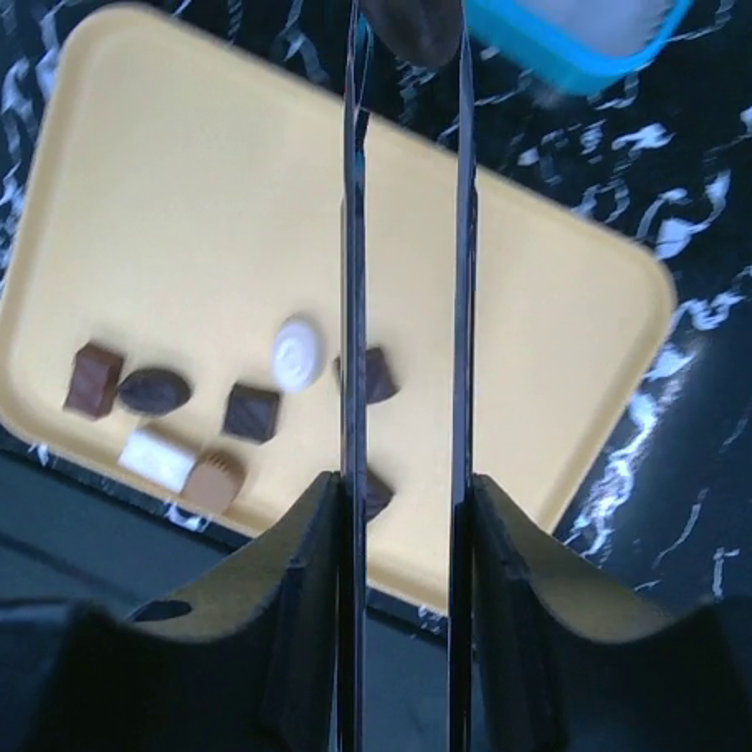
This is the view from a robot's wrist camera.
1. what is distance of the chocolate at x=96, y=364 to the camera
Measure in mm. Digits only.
326
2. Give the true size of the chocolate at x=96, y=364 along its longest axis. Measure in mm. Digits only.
36
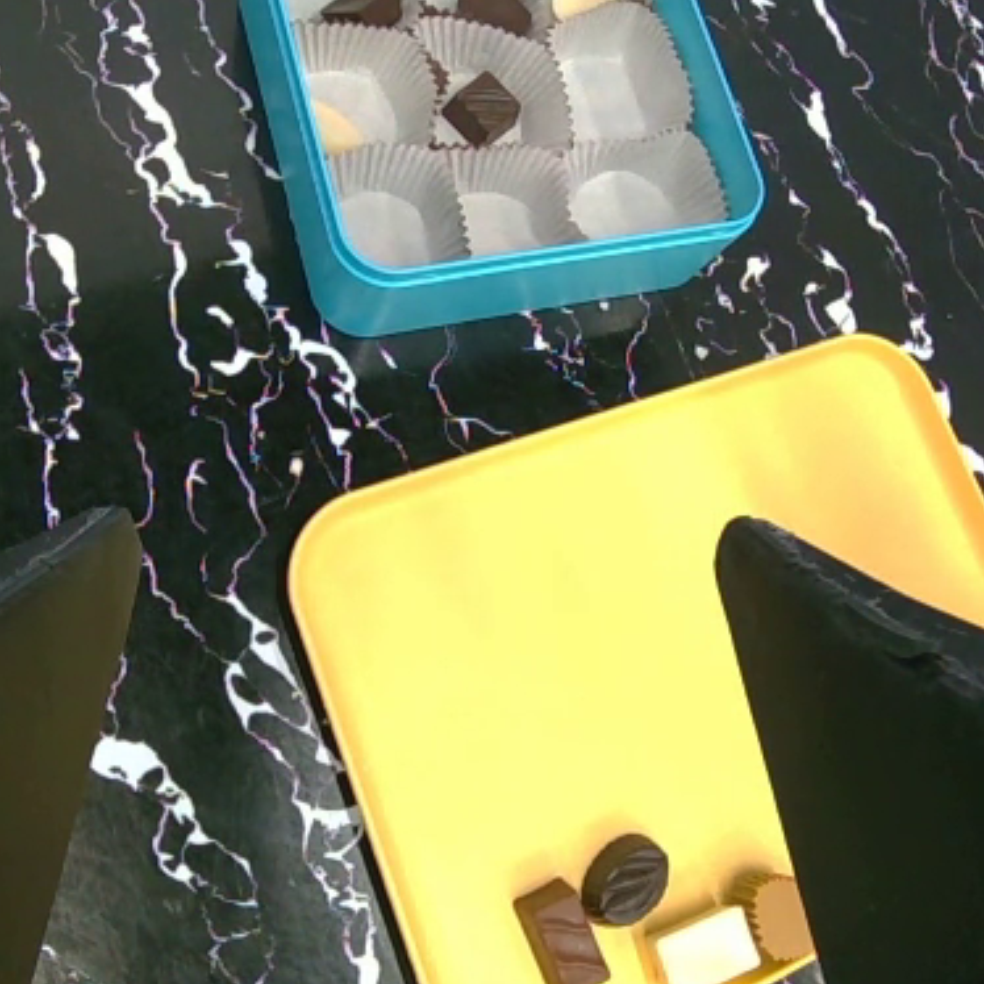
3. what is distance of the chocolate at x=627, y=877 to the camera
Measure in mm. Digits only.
367
